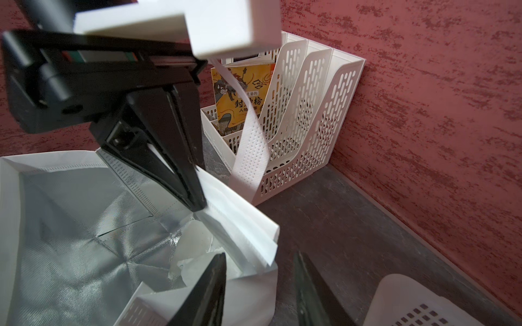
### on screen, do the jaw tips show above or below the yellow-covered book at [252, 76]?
Below.

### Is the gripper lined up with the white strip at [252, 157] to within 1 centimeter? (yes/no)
No.

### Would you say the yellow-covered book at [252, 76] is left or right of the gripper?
Left.

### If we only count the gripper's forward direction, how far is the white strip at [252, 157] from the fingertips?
Approximately 5.8 centimeters.

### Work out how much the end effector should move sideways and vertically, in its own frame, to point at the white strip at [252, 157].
0.5 centimeters to the left, 2.9 centimeters up.

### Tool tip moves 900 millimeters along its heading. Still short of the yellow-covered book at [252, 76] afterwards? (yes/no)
No.

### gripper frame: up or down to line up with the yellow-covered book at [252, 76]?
Up.

